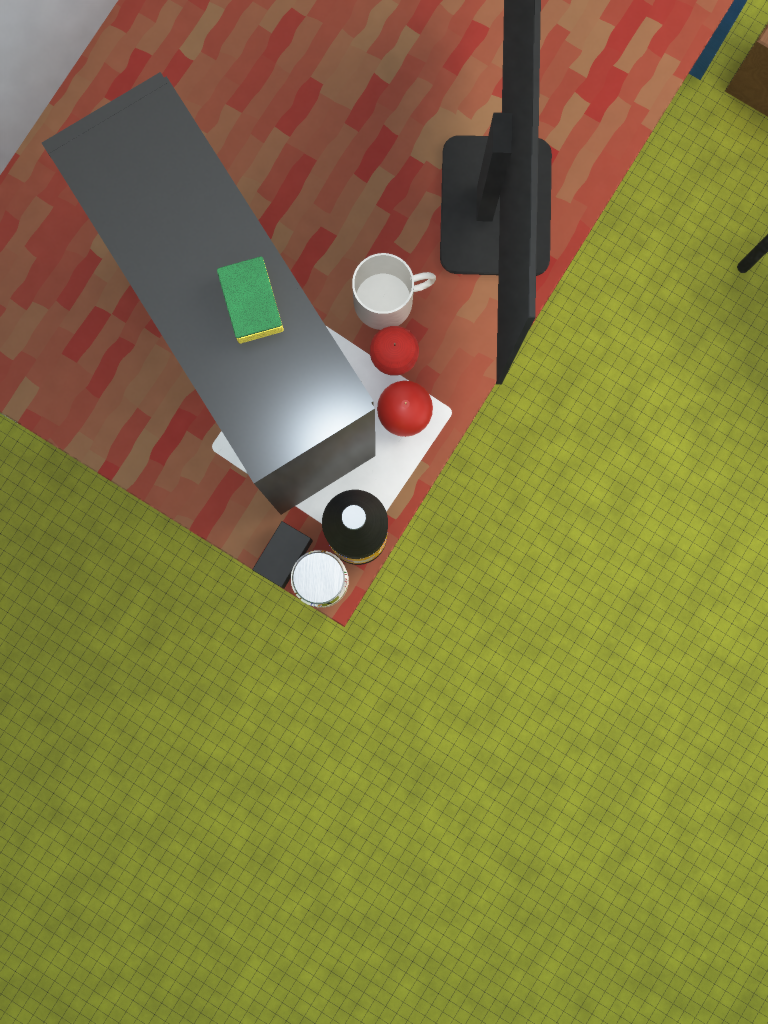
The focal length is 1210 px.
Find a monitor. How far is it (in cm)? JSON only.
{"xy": [508, 181], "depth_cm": 164.2}
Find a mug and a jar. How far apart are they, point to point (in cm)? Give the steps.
Mug: at (385, 290), depth ≈ 186.1 cm
Jar: at (319, 579), depth ≈ 171.6 cm
Difference in the image plane ≈ 44.8 cm
Depth difference = 186.1 - 171.6 = 14.5 cm
Total distance = √(difference in the image plane² + depth difference²) = √(44.8² + 14.5²) = 47.1 cm
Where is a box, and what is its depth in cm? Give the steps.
Pixel: (282, 554)
Edges: (268, 578), (297, 530)
Apparent size = √((297 - 268)² + (578 - 530)²) = 56 px
True size ≈ 8.3 cm
Distance = focal length · true size / apparent size = 1210 · 8.3 / 56 = 179.3 cm
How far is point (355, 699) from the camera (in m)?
2.71
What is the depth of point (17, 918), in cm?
266.1
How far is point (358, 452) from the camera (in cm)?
170.0
